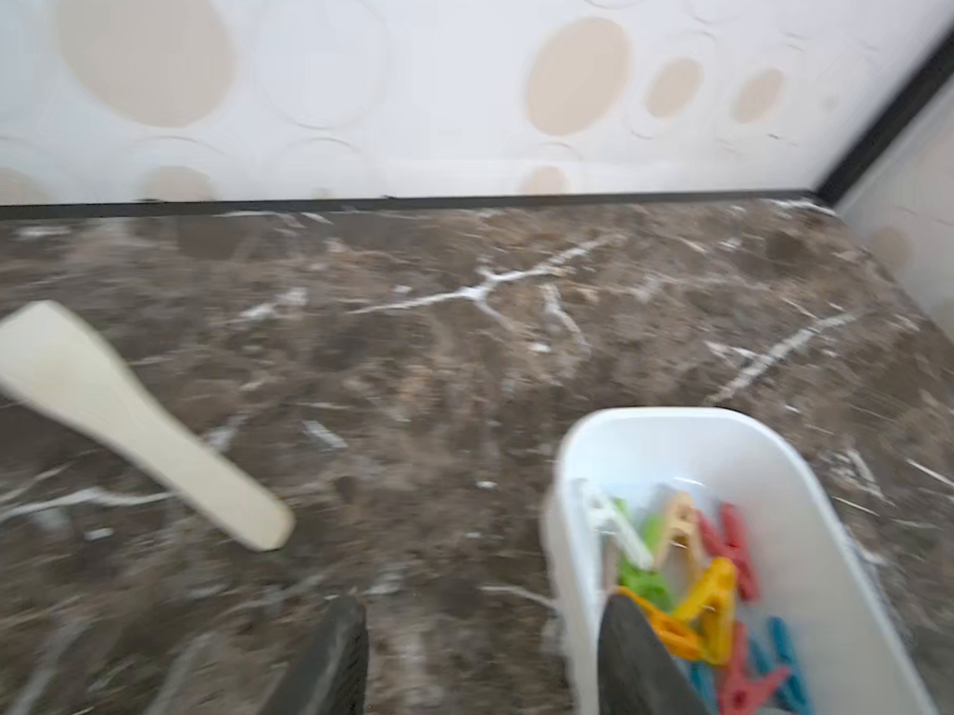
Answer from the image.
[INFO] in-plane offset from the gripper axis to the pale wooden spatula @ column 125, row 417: 20.2 centimetres to the left and 9.3 centimetres down.
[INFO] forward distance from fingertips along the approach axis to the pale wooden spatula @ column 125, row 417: 18.4 centimetres.
